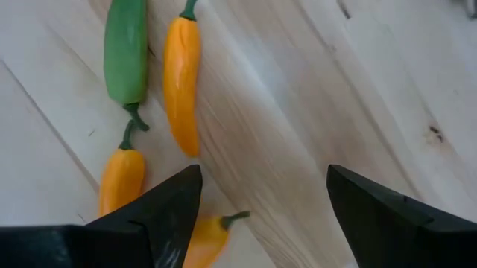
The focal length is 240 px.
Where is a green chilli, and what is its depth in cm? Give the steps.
Pixel: (124, 62)
Opposite edges: (103, 65), (146, 65)
Apparent size = 146 - 103 = 43 px
Physical size ≈ 1.6 cm
Depth = focal length · physical size / apparent size = 240 · 1.6 / 43 = 8.9 cm
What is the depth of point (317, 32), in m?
0.109
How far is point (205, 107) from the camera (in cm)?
10.8
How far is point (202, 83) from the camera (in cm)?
10.7
